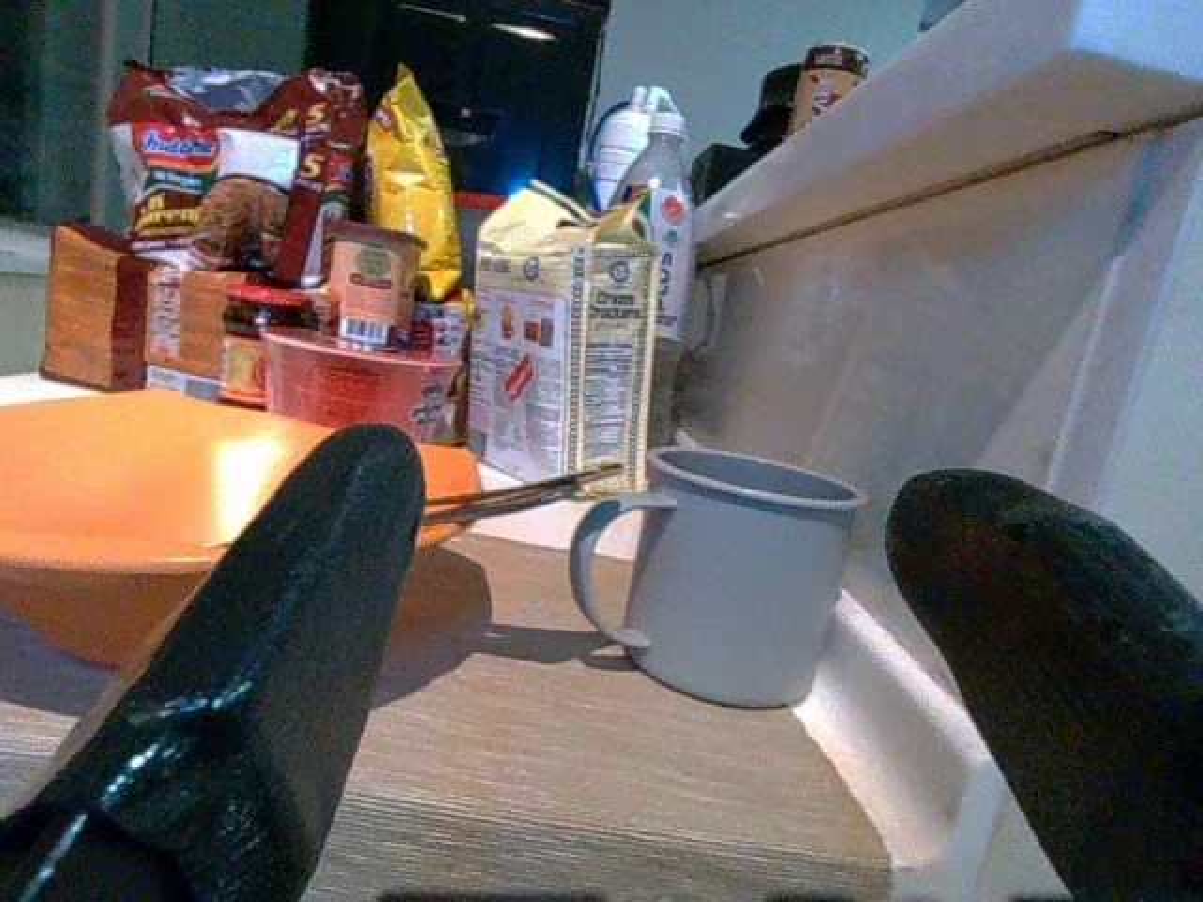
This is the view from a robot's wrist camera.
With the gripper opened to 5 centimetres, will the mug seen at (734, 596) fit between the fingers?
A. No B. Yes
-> A.
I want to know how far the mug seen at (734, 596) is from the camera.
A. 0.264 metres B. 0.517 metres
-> A.
